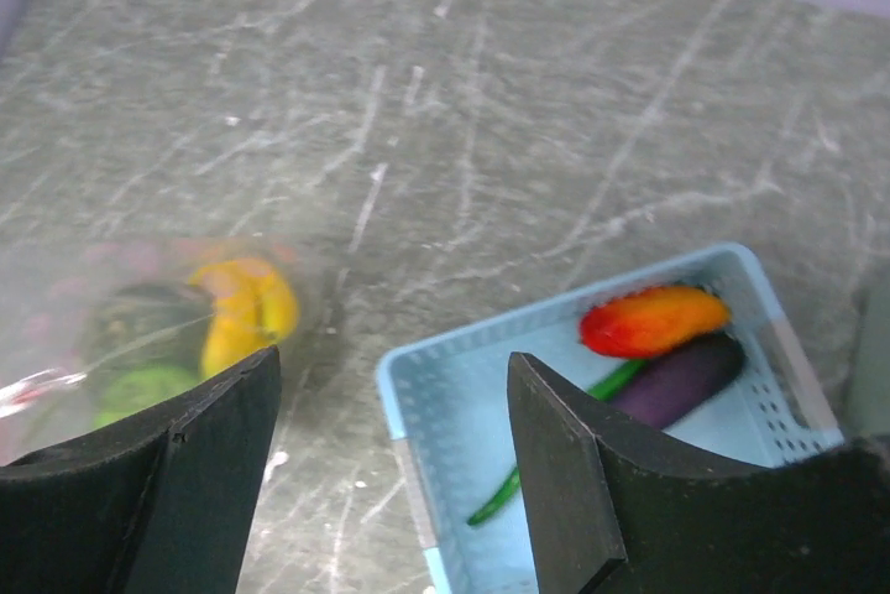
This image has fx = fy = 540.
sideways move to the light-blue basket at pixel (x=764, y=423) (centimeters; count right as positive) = 28.7
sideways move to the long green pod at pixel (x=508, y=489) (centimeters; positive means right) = 8.5
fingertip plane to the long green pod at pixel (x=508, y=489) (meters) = 0.085
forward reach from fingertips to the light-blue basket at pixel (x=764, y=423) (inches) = 4.6
